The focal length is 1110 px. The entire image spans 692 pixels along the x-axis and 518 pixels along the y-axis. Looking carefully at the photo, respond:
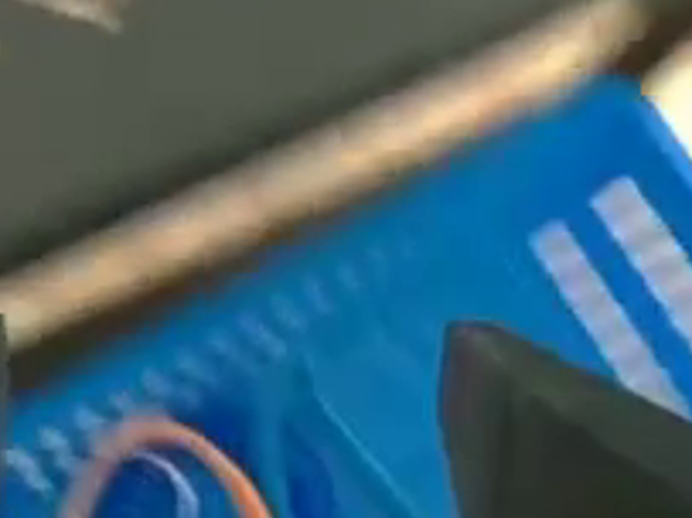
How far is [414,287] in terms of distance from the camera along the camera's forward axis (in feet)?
0.837

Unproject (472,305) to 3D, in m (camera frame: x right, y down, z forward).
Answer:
(0.027, 0.010, 0.258)

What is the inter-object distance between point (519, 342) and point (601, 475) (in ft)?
0.071

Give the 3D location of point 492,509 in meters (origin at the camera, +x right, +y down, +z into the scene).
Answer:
(0.012, 0.021, 0.099)

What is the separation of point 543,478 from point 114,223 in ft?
0.162

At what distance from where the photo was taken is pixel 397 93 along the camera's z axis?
0.123m

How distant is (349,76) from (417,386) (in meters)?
0.140

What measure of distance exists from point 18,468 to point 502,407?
0.154 metres

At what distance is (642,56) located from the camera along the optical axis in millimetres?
243

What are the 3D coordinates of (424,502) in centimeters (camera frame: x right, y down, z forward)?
(1.5, 5.1, 24.5)

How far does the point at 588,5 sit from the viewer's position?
0.128 m

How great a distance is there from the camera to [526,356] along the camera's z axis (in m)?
0.099

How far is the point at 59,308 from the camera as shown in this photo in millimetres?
237

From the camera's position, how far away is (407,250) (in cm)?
25.6

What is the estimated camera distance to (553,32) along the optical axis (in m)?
0.129

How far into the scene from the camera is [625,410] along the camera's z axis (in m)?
0.089

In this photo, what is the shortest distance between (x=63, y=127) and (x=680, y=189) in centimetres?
13.8
